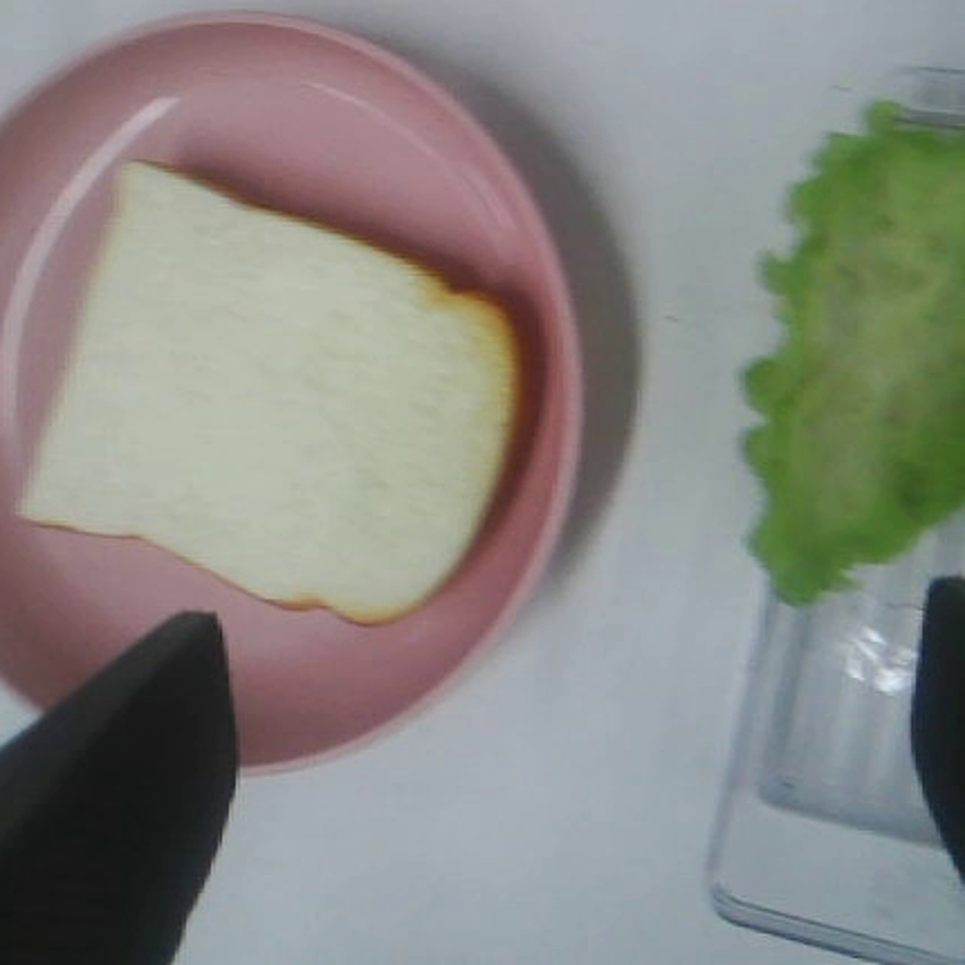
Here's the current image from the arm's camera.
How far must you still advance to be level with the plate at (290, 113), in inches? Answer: 8.8 inches
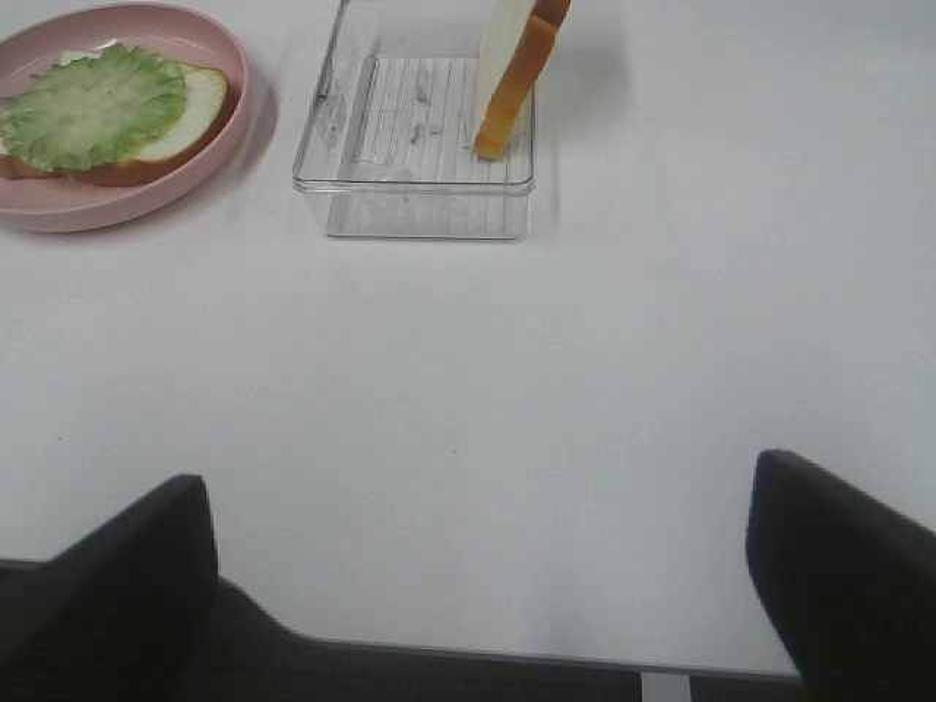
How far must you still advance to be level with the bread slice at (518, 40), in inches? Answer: 12.4 inches
